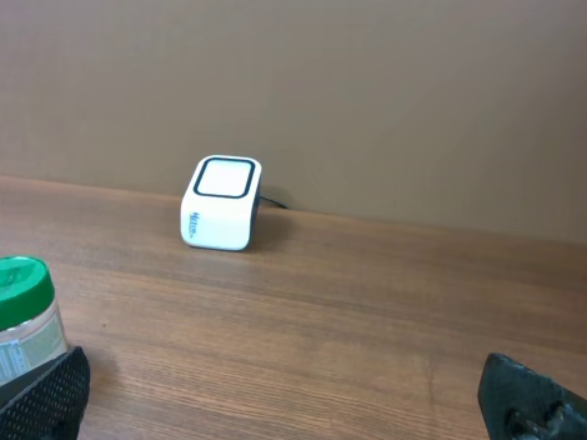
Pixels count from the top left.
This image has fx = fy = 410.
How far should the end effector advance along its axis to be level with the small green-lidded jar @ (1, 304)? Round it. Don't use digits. fifteen centimetres
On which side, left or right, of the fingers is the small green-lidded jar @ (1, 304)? left
